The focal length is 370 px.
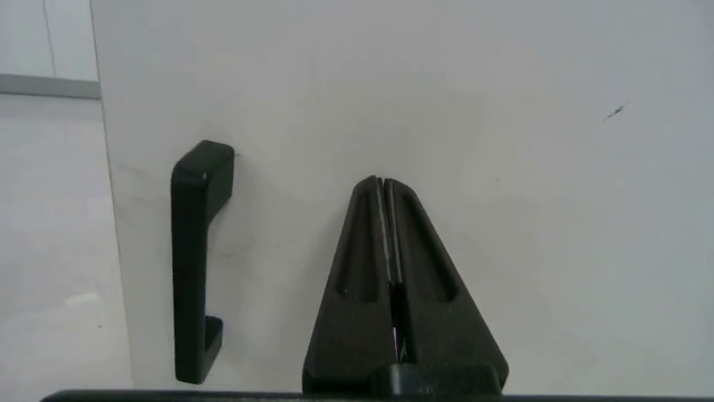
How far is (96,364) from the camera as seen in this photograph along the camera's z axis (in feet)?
2.380
